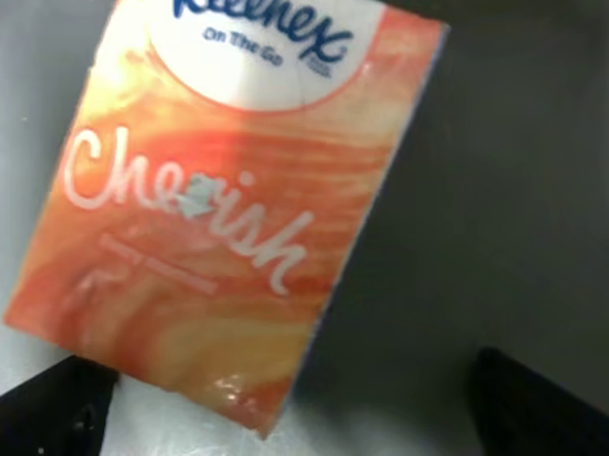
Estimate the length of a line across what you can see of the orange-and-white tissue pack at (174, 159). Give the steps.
True size ~ 5.0 cm
Endpoints: (74, 119), (358, 232)
Apparent size = sqrt((358 - 74)**2 + (232 - 119)**2) = 306 px
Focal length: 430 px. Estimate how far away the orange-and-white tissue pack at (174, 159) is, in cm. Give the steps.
Depth = focal length * true size / apparent size = 430 * 5.0 / 306 = 7.0 cm
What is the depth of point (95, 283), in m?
0.071
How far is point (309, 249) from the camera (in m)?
0.068
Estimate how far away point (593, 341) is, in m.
0.091
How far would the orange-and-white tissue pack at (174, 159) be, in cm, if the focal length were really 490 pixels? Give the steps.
Depth = focal length * true size / apparent size = 490 * 5.0 / 306 = 8.0 cm
